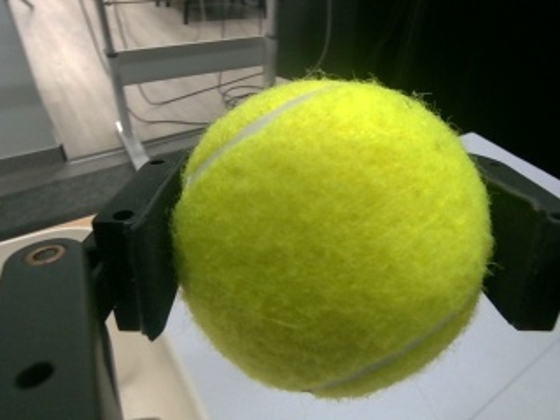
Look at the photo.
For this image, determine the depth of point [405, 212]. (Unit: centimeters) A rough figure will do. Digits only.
7
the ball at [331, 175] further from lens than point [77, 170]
Nope.
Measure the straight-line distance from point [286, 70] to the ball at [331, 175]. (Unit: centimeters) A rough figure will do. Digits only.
225
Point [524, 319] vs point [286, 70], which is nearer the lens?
point [524, 319]
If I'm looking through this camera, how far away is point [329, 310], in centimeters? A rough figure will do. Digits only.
7
